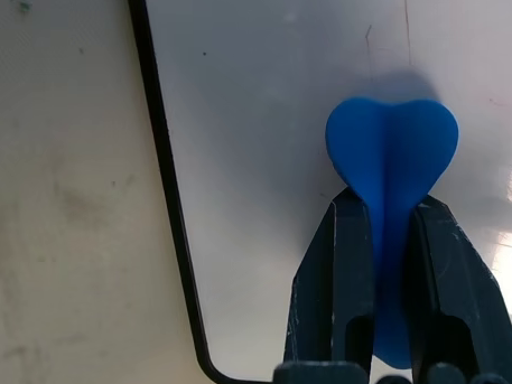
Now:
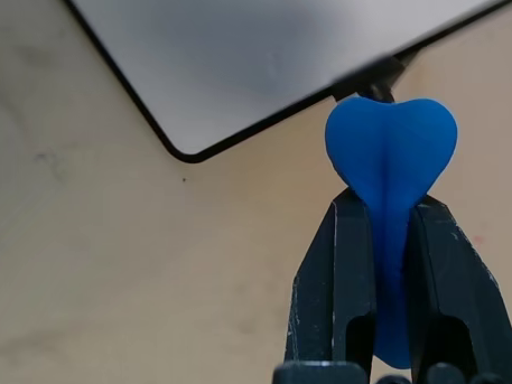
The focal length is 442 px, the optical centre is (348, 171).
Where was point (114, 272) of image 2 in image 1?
out of view
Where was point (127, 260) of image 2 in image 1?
out of view
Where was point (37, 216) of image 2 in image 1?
out of view
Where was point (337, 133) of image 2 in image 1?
moved
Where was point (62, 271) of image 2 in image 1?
out of view
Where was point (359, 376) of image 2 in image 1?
on the gripper
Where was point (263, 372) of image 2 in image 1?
out of view
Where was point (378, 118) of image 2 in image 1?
moved
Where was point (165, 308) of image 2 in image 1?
out of view
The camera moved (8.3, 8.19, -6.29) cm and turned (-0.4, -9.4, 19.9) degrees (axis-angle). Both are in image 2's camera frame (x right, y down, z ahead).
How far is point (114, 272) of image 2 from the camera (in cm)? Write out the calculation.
Match in image 1: out of view, so can't triangulate
Estimated depth ~ 21.0 cm
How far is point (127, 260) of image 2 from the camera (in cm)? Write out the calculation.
Match in image 1: out of view, so can't triangulate
Estimated depth ~ 21.2 cm
